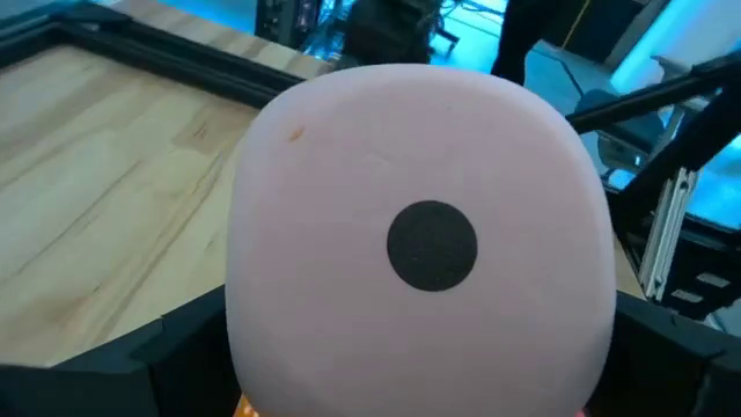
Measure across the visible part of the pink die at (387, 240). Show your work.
Physical span ≈ 6.9 cm
Opposite edges: (229, 240), (610, 240)
Span in pixels = 610 - 229 = 381 px
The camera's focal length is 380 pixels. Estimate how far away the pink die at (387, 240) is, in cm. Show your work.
Depth = focal length · physical span / span in pixels = 380 · 6.9 / 381 = 6.9 cm
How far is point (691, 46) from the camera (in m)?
2.74
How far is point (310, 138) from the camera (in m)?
0.07
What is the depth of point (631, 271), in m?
0.45
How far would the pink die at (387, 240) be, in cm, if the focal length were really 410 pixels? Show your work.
Depth = focal length · physical span / span in pixels = 410 · 6.9 / 381 = 7.4 cm
